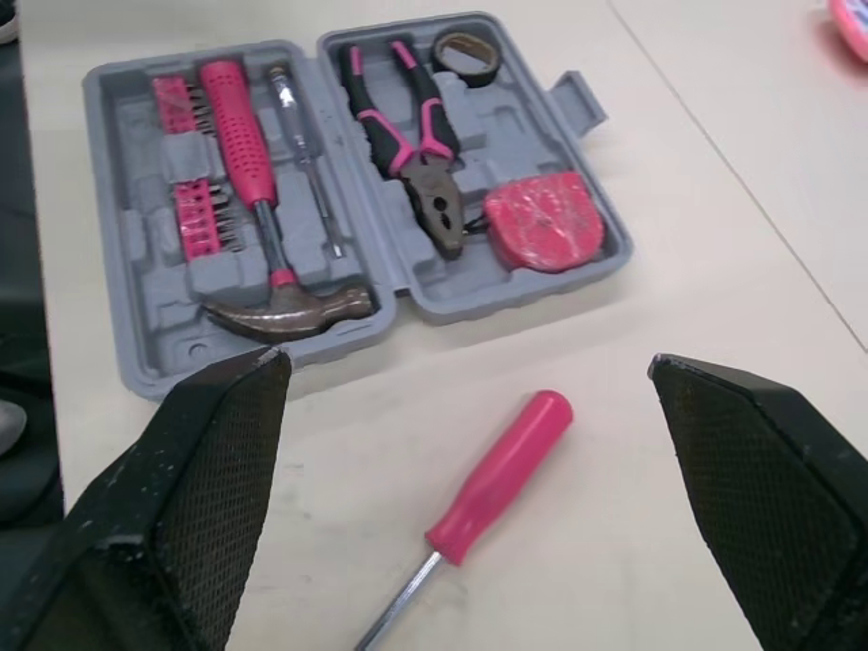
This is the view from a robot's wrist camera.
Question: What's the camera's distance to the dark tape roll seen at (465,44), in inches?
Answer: Approx. 13.3 inches.

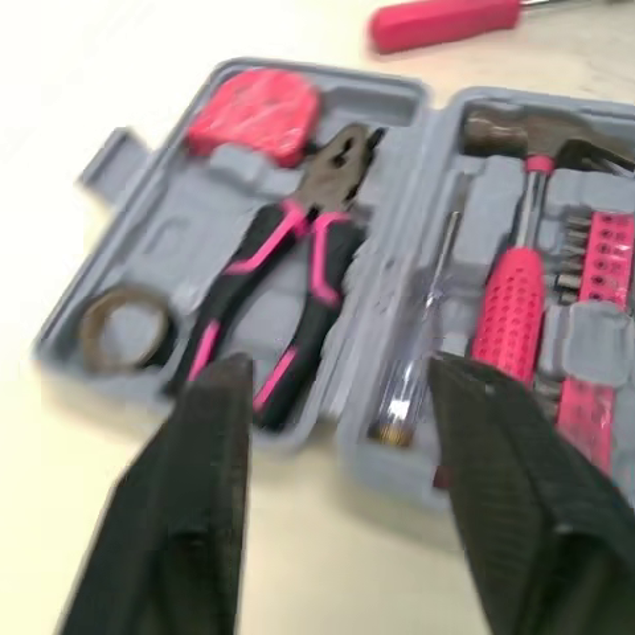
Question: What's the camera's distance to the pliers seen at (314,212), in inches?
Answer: Approx. 9.1 inches.

